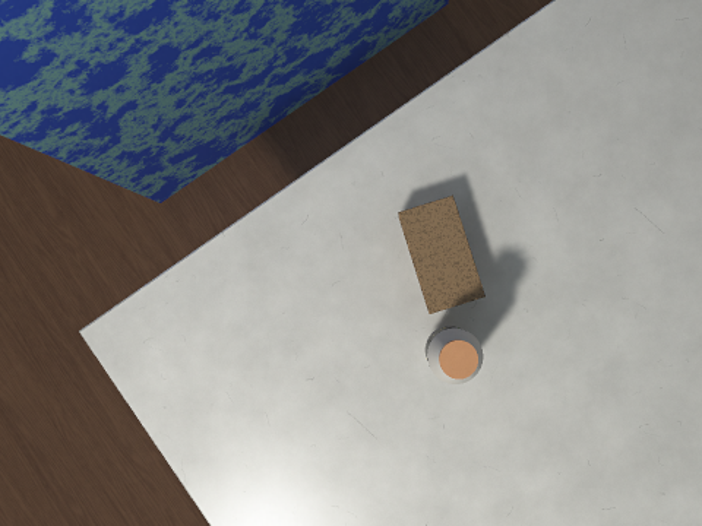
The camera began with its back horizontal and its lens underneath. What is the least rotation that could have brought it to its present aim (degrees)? About 6°
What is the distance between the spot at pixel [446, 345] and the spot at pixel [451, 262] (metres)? About 0.118 meters
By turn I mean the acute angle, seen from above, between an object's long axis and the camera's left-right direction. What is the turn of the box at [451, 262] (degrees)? About 73°
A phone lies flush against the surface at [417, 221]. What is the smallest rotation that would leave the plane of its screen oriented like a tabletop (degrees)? About 0°
